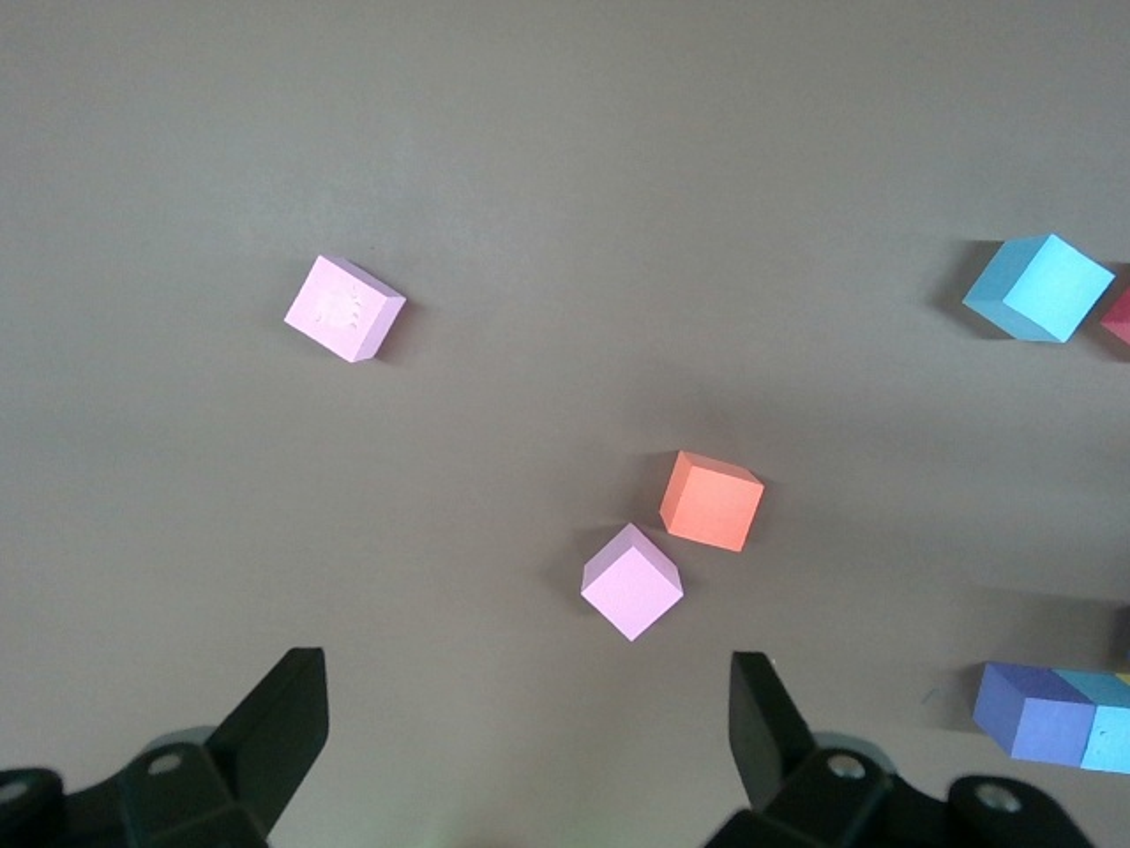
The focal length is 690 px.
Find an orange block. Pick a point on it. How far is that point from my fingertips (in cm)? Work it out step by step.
Where the fingertips would meet: at (527, 690), depth ≈ 16.4 cm
Orange block: at (715, 500), depth ≈ 55.1 cm
Forward = object depth - fingertip depth = 55.1 - 16.4 = 38.7 cm
Right of the fingertips ≈ 12.7 cm
Down from the fingertips ≈ -0.7 cm
Distance = √(forward² + right² + down²) = √(38.7² + 12.7² + (-0.7)²) = 40.7 cm
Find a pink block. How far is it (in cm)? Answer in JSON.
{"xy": [634, 580], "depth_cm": 56.2}
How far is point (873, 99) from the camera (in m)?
0.55
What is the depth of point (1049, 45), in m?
0.54
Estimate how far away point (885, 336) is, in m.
0.58
